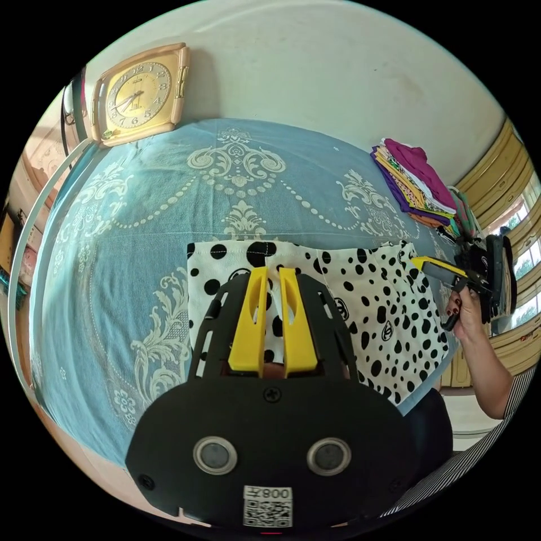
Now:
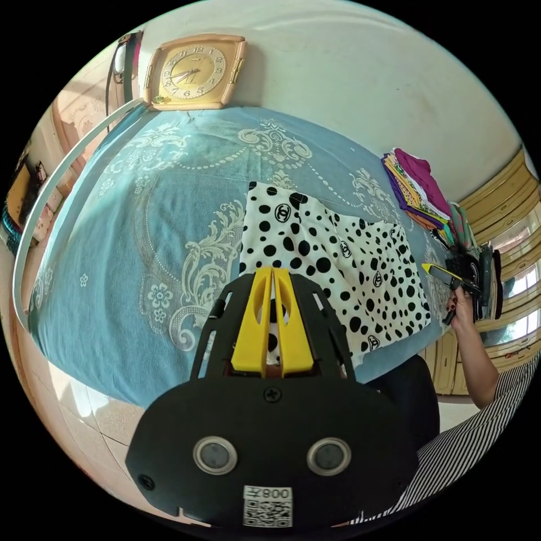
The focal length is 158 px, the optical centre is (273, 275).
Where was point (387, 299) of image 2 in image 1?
[398, 350]
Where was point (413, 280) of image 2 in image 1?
[429, 312]
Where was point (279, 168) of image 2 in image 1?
[239, 198]
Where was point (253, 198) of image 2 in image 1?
[194, 271]
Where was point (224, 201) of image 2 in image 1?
[164, 273]
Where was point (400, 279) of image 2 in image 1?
[414, 315]
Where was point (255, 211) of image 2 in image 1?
[198, 292]
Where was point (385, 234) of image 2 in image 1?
[392, 261]
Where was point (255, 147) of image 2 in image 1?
[207, 174]
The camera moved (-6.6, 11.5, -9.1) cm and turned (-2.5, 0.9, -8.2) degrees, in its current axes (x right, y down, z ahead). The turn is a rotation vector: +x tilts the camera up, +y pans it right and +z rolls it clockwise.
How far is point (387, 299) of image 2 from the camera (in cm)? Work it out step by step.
Same point in image 1: (398, 350)
Lens distortion: too large to triangulate
Depth: about 34.2 cm
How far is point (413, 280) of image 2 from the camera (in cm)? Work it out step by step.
Same point in image 1: (429, 312)
Lens distortion: too large to triangulate
Depth: about 37.8 cm
